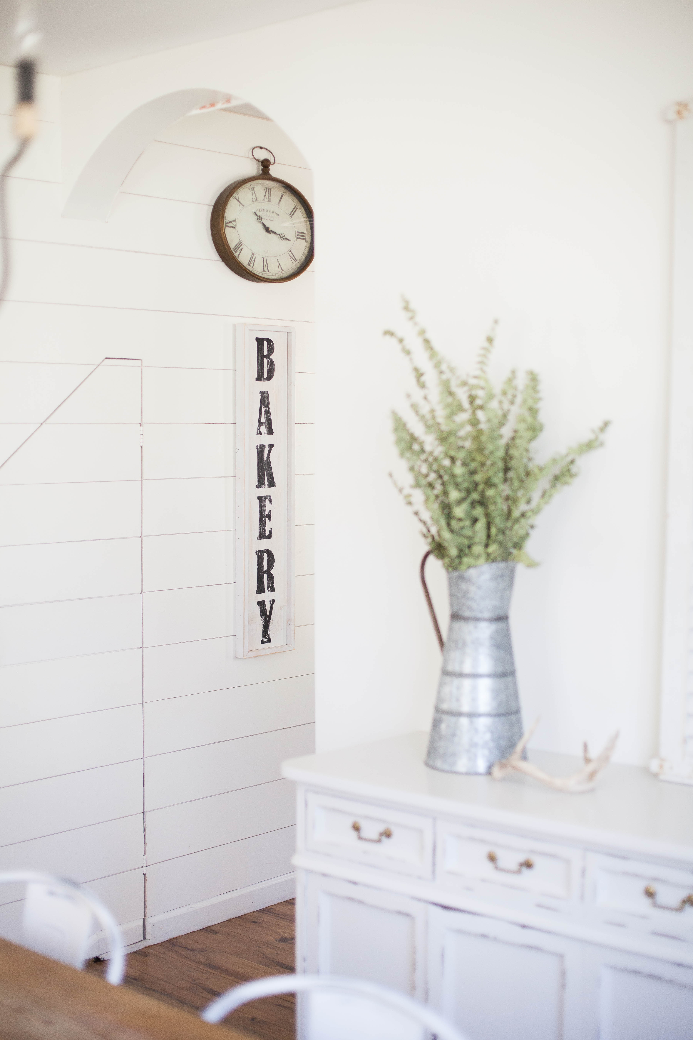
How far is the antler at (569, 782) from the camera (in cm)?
181.7
